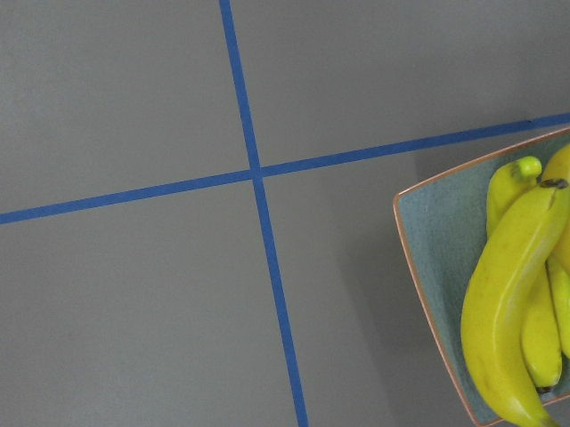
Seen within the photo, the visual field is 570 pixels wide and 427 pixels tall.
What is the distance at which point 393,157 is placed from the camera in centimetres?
40.1

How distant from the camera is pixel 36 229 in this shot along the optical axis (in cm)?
40.5

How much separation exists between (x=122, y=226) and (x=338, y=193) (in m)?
0.214

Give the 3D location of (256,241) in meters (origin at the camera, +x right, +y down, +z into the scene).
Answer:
(-0.028, 0.026, 0.403)

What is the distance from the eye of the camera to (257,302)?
40.4 cm

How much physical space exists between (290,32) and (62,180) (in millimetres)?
265

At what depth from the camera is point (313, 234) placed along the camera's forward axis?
40.2cm

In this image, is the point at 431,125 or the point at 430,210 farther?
the point at 431,125

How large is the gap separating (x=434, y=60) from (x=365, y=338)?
0.279 metres

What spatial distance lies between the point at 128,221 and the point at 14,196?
0.116 m

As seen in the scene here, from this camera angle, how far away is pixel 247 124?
402 millimetres

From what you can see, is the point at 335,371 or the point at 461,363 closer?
the point at 461,363

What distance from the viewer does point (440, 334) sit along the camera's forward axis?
0.344m

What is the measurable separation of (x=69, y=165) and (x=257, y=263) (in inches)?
8.18

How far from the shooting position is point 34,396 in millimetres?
407

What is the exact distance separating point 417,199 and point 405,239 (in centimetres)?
3.4

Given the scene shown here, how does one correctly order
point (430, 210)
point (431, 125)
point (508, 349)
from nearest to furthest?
point (508, 349) < point (430, 210) < point (431, 125)

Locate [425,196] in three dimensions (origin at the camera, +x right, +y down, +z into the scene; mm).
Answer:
(115, -16, 339)

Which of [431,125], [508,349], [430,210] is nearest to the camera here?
[508,349]

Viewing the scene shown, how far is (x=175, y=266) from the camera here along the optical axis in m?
0.404

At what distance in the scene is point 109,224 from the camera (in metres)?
0.404

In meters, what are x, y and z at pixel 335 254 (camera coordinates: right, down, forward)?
(0.049, 0.039, 0.402)

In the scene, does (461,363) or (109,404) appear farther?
(109,404)
